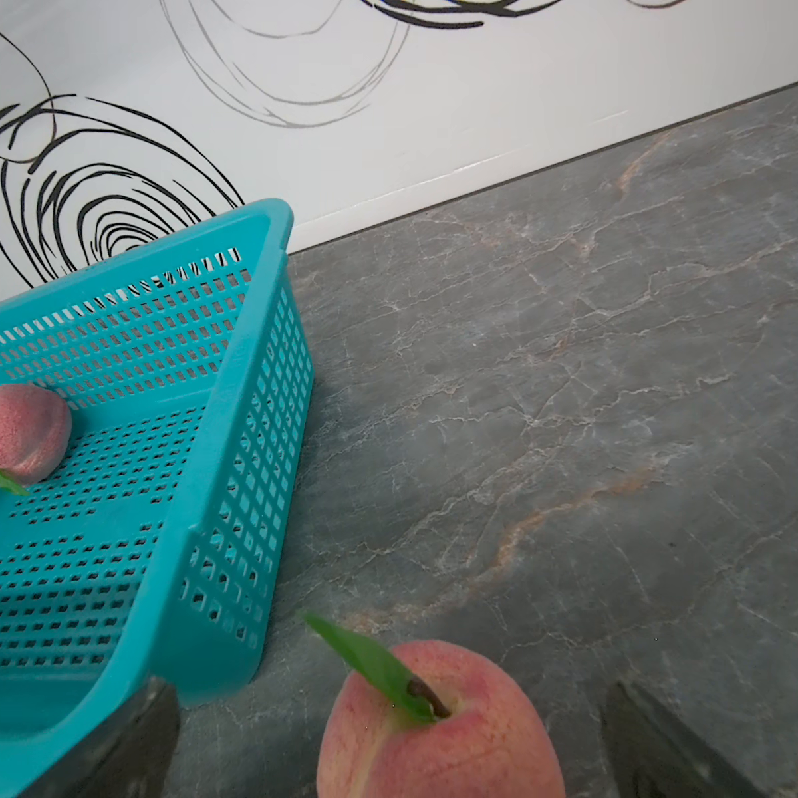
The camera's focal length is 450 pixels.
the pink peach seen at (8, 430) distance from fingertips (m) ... 0.364
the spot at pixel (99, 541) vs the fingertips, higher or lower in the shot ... higher
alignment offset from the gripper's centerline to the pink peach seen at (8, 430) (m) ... left 0.282; down 0.078
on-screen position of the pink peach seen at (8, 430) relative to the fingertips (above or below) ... above
